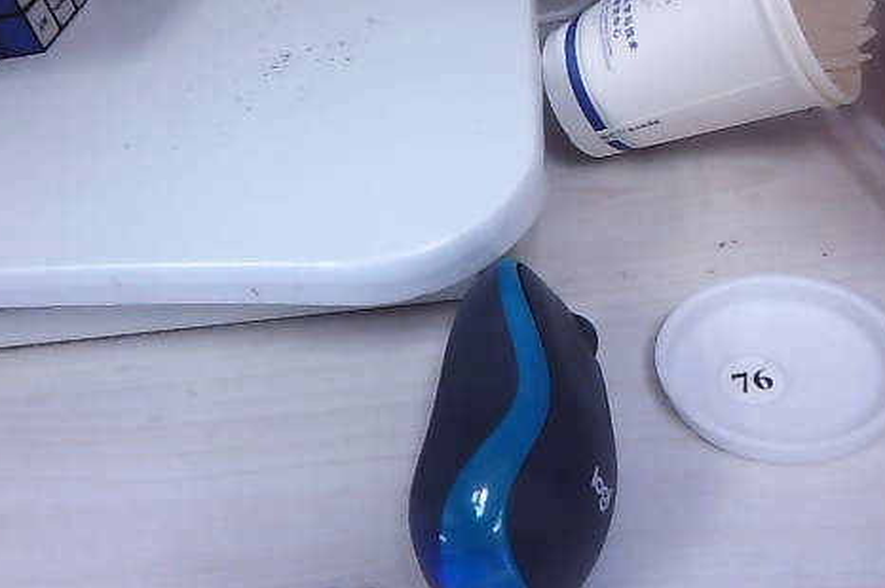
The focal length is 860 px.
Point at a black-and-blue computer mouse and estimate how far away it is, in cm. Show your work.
Position in the image: (517, 471)
Opposite edges: (427, 429), (615, 475)
Apparent span = sqrt((615 - 427)^2 + (475 - 429)^2) = 194 px
Actual span: about 4.8 cm
Depth = focal length * actual span / apparent span = 860 * 4.8 / 194 = 21.3 cm
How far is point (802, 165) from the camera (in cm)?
32.4
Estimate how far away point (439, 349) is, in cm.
29.0
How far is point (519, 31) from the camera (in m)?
0.33
